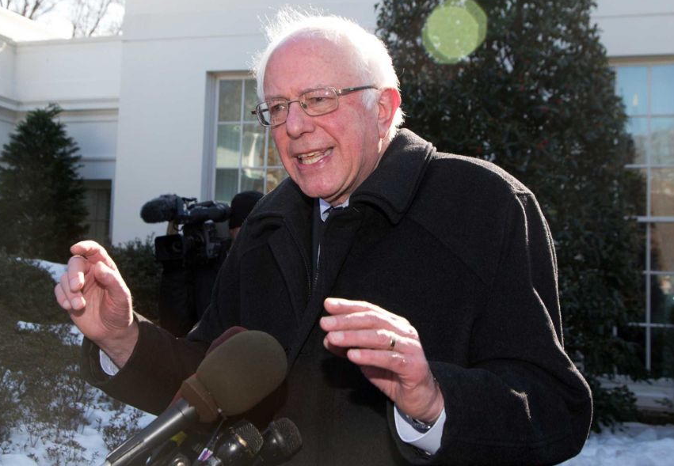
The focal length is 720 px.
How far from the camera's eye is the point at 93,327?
6.34 feet

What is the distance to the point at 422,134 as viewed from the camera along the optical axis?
215 inches

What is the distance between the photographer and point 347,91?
2002mm

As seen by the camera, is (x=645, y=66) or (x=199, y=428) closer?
(x=199, y=428)

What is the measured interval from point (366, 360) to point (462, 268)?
24.8 inches

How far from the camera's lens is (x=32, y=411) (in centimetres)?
454

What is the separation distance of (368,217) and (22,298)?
5692 millimetres

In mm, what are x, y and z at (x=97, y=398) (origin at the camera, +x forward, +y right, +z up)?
(5347, -1775, -1225)

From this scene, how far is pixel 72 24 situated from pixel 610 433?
80.1 ft

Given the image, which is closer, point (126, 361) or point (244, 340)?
point (244, 340)

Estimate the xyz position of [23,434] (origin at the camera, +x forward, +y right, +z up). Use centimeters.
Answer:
(436, -189, -122)

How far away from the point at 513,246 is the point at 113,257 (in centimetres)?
772

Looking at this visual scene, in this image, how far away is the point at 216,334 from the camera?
90.1 inches

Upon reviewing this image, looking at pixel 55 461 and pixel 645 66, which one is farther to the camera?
pixel 645 66

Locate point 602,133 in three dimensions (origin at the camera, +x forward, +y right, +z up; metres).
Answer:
(5.25, 1.95, 0.73)

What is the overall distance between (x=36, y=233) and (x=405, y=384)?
35.0ft

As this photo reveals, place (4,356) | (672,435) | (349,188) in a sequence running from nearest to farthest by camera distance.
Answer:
1. (349,188)
2. (4,356)
3. (672,435)

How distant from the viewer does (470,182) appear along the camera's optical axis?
1.92 meters

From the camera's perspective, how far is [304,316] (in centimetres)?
194

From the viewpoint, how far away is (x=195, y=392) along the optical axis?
136 cm

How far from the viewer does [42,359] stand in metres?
5.07

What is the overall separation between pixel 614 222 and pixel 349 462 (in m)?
3.98

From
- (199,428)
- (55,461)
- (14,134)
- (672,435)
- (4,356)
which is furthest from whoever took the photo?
(14,134)
